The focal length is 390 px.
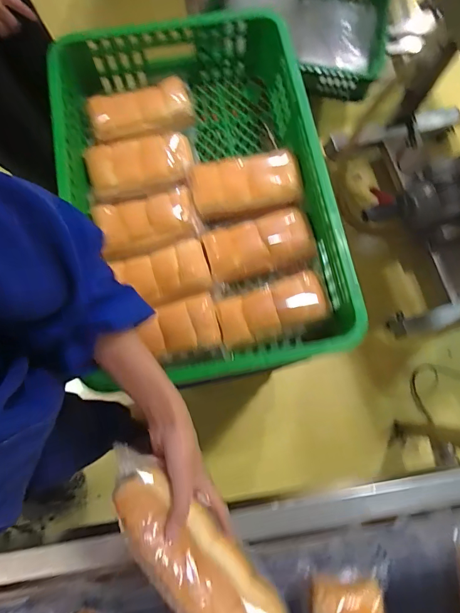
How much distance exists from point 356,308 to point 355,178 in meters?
1.101

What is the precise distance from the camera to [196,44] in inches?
27.20

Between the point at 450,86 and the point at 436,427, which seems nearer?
the point at 436,427

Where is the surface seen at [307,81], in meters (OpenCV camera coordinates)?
(0.265, -0.776, 1.302)

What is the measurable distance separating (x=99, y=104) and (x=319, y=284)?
0.521m

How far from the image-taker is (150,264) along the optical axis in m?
0.656

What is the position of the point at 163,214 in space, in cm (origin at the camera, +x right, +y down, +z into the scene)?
(-11.9, -16.5, 67.6)

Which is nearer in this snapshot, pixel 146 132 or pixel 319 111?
pixel 146 132

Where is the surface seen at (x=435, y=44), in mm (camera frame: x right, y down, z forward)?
(584, -748, 1076)

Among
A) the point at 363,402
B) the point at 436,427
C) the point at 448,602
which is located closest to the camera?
the point at 448,602

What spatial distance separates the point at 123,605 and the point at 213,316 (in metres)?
0.438

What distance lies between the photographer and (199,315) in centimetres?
64.3

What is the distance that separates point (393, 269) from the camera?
1322mm

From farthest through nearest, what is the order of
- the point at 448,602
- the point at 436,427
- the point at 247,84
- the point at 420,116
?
the point at 420,116 → the point at 436,427 → the point at 247,84 → the point at 448,602

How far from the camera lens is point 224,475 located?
121.9 cm

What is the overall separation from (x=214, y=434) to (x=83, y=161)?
911 millimetres

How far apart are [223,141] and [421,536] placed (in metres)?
0.766

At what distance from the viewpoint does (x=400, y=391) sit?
132.9 centimetres

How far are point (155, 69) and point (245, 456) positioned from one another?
1.081 metres

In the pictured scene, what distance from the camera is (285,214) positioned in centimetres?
67.3

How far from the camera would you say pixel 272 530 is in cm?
59.7

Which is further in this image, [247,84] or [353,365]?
[353,365]

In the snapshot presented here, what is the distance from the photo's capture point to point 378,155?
1444 mm
